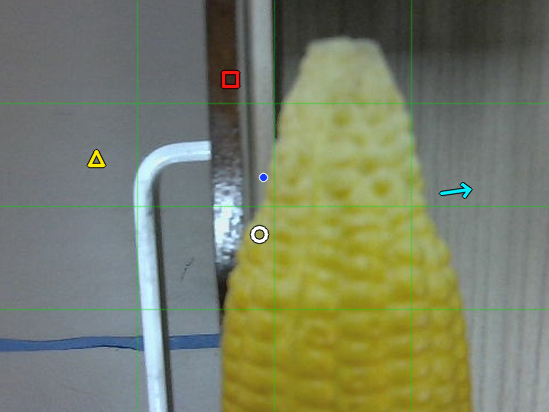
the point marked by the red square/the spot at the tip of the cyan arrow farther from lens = spot at the tip of the cyan arrow
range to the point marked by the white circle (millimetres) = 103
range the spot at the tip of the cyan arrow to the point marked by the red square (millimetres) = 132
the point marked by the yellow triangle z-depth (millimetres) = 346
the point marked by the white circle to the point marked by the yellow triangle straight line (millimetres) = 271
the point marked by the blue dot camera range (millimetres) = 175
